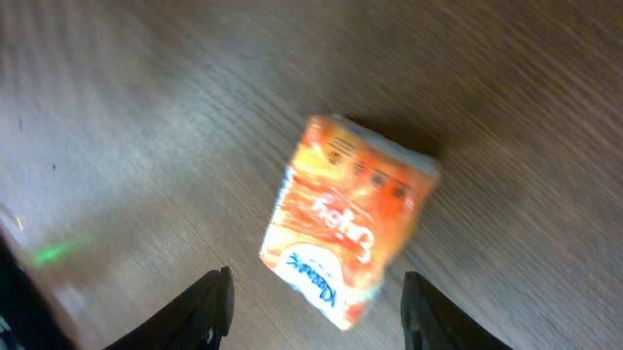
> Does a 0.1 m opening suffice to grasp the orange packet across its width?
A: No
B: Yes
B
